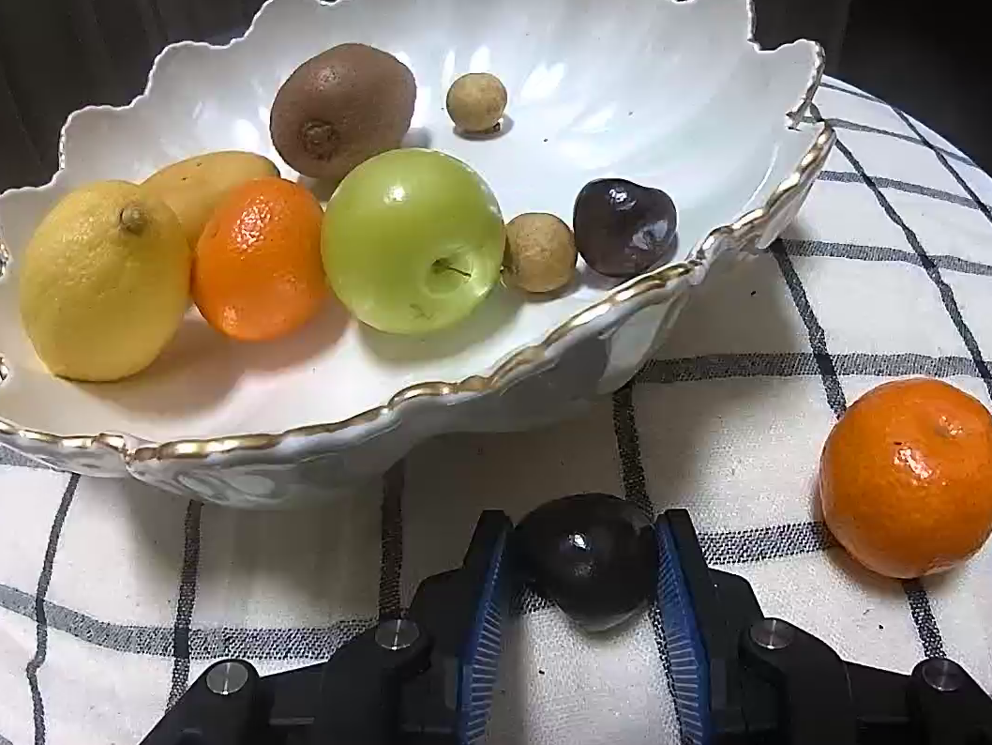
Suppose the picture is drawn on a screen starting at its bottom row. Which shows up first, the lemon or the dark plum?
The dark plum

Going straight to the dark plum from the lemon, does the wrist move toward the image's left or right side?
Right

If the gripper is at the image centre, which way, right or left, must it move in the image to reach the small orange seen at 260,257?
Left

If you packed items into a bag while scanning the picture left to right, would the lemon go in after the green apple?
No

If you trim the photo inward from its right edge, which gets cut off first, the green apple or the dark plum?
The dark plum

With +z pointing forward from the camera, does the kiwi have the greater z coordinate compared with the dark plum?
Yes

